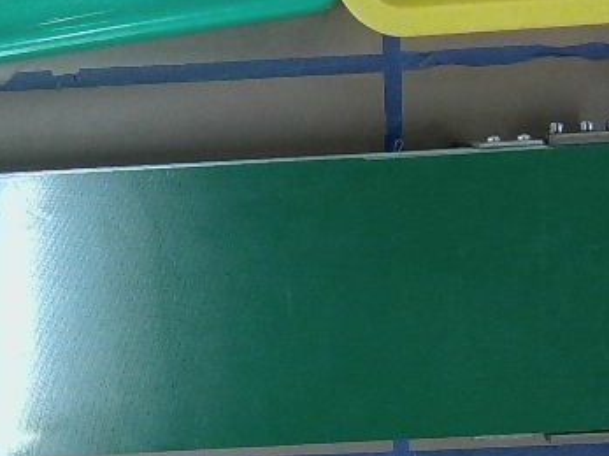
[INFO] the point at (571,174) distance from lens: 39.9cm.
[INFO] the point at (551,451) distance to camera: 49.6cm.
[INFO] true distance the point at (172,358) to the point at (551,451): 24.5cm.
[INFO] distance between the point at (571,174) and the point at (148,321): 22.5cm.
